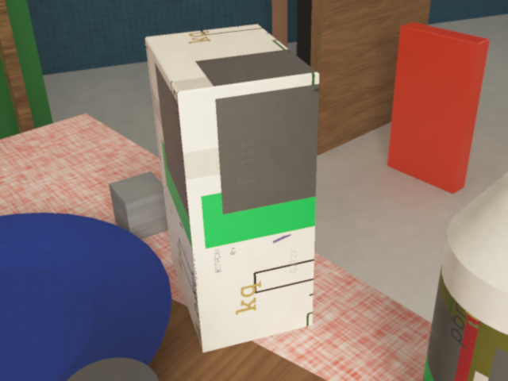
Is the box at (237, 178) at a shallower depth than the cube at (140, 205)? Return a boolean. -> true
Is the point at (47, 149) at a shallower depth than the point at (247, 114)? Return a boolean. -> false
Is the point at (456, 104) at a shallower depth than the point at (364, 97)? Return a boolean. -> true
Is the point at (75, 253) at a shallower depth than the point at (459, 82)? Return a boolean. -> true
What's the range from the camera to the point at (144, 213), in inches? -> 17.1
